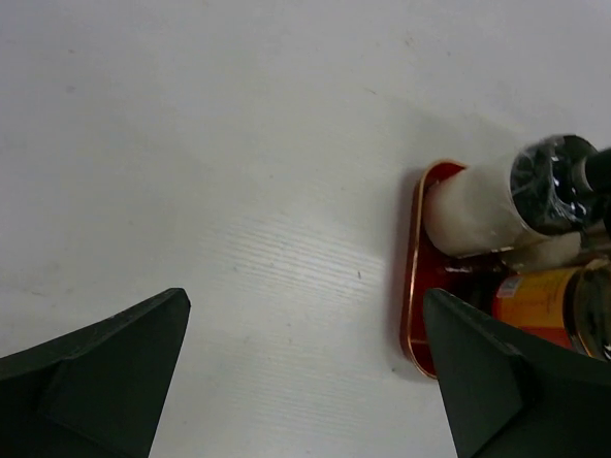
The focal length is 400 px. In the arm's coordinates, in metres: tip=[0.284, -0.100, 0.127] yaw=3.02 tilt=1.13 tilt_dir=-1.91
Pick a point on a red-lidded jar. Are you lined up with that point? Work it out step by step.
Red-lidded jar: pixel (593, 309)
Where the gripper would land, going straight down: (233, 313)
Offset right in the picture ≈ 0.164 m
Offset up in the picture ≈ -0.002 m
Picture right, in the arm's axes = (cos(yaw), sin(yaw)) = (cos(3.02), sin(3.02)) = (-0.993, 0.121)
Picture up, in the arm's axes = (-sin(yaw), cos(yaw)) = (-0.121, -0.993)
Move = offset right × picture right + offset up × picture up = 0.164 × (-0.993, 0.121) + (-0.002) × (-0.121, -0.993) = (-0.163, 0.022) m
Target = tip + move = (0.284, -0.100) + (-0.163, 0.022) = (0.121, -0.078) m
Length of the move = √((-0.163)² + 0.022²) = 0.164 m
Lined up (within 0.02 m)? 0.164 ≥ 0.02, so no
